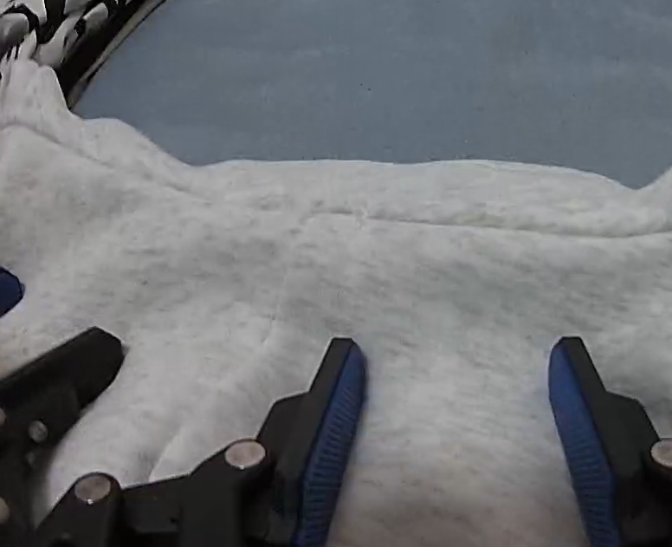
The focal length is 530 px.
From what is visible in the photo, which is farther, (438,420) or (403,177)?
(403,177)

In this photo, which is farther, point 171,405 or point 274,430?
point 171,405

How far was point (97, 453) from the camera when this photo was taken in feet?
0.435

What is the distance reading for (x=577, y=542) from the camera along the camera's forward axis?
0.291ft

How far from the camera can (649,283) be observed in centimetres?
11.9

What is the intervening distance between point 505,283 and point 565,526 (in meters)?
0.063

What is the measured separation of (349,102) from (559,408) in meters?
0.180

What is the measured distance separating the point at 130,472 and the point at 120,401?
2.4 cm

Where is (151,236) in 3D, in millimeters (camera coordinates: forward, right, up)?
(170, -62, 11)

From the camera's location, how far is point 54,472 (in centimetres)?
13.2

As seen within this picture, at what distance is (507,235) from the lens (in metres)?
0.135

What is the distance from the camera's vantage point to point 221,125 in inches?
10.06

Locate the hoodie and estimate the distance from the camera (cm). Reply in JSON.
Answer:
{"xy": [455, 262], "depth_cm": 13.5}

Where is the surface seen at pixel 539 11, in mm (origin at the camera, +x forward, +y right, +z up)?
(254, 110, 147)

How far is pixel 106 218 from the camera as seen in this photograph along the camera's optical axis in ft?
0.598

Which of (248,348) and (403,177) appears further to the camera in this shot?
(403,177)

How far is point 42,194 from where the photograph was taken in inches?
7.39
